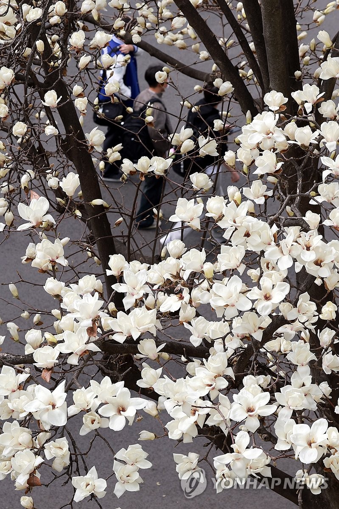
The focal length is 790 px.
Query: Please give distance of the spot at (273, 144) from the dark tree limb at (81, 166). Report lengths in m. Just the number.
Result: 1.13
Query: From the camera's point of view, is the dark tree limb at (81, 166) or the spot at (273, 144) farther away?
Result: dark tree limb at (81, 166)
Query: Looking at this photo, what's the depth of the spot at (43, 408)? Report lengths in m. Just the number.
Result: 3.26
Query: Could you tell me how far apart the spot at (197, 396) and the spot at (43, 408) really are? Report lengths in m. Just the number.
Result: 0.64
Query: From the camera, how far is the spot at (317, 260)? Report lengths in m. Just the number.
Result: 3.29
